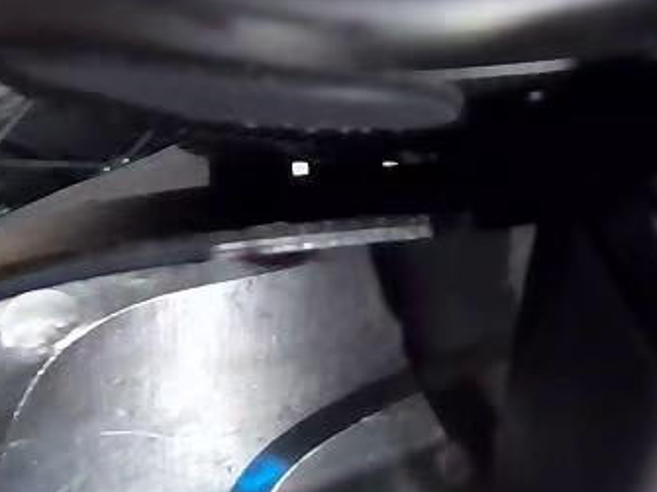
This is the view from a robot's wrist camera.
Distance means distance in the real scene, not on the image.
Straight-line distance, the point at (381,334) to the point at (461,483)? 4.0cm
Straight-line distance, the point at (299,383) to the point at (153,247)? 4.9cm
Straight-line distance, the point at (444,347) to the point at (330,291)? 2.5cm
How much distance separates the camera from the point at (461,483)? 12.3cm
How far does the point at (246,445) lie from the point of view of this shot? 12.0cm
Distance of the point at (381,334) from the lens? 11.3cm
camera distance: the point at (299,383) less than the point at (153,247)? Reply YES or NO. NO
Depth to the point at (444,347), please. 11.1cm
